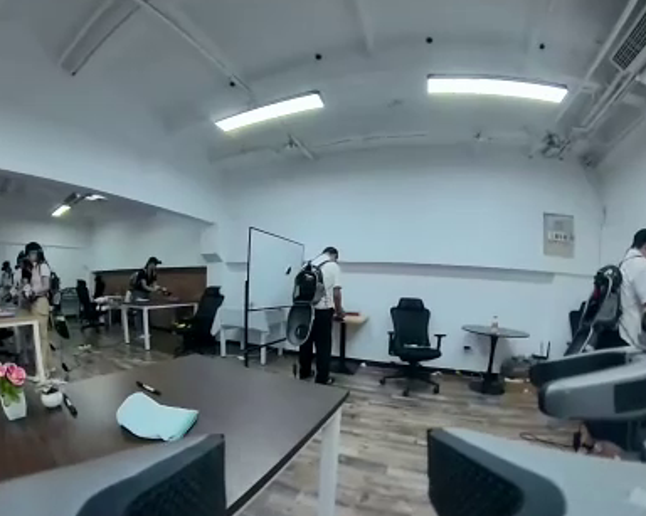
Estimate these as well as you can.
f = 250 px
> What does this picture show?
It shows a white-walled office with a dark table in the foreground, several desks and black office chairs, a whiteboard, and a few people standing around the room.
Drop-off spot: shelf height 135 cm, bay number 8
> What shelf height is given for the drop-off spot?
135 cm
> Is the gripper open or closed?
It is open.
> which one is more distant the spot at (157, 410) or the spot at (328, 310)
spot at (328, 310)
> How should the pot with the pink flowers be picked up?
Grip it gently by the pot and keep it upright, without squeezing the flowers.
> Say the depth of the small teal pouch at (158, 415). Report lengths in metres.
0.46
